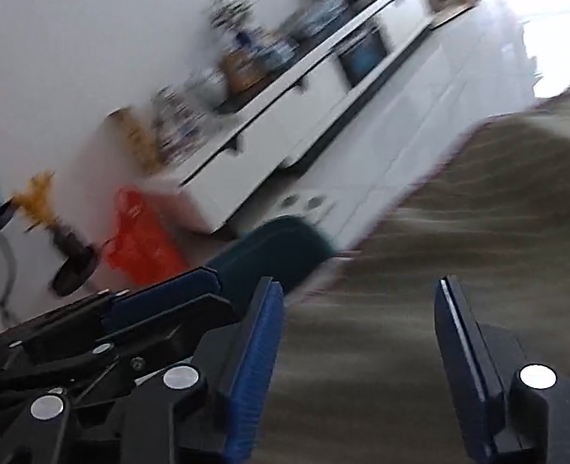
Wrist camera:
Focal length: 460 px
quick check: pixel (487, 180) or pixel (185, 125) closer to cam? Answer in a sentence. From the camera's viewpoint, the closer of pixel (487, 180) and pixel (185, 125) is pixel (487, 180).
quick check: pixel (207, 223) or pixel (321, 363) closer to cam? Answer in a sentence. From the camera's viewpoint, the closer of pixel (207, 223) and pixel (321, 363) is pixel (321, 363).
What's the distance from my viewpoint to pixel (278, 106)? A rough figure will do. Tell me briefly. From the lens, pixel (278, 106) is about 1.8 m away.
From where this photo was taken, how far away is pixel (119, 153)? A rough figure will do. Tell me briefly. The distance between the lens and pixel (119, 153) is 1.7 m.
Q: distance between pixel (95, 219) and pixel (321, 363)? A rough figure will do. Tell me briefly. From pixel (95, 219) to pixel (321, 363) it is 1.6 m.
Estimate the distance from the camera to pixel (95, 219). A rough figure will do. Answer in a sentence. The distance from the camera to pixel (95, 219) comes out to 1.7 m.
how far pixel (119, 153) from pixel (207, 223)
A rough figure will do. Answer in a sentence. The real-world distance between pixel (119, 153) and pixel (207, 223) is approximately 0.5 m.
